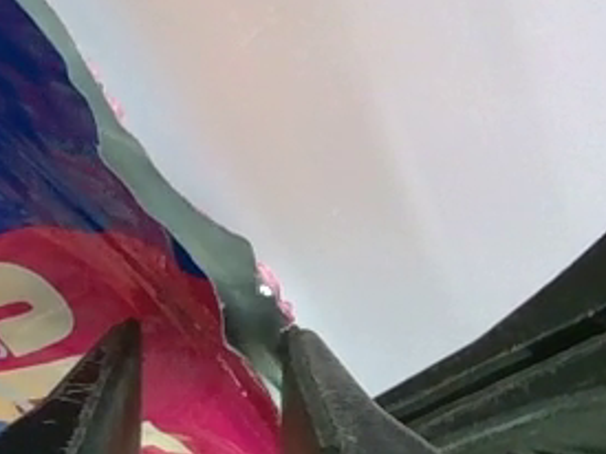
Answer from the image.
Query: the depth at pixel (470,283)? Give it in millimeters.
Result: 740mm
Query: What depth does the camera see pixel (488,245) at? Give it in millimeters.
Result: 713mm
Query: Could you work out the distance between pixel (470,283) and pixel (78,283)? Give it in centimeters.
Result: 61.3cm
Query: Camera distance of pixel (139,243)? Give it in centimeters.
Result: 13.6cm
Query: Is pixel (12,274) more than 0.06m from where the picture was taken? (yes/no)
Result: yes
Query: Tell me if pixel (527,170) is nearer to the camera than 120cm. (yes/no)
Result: yes
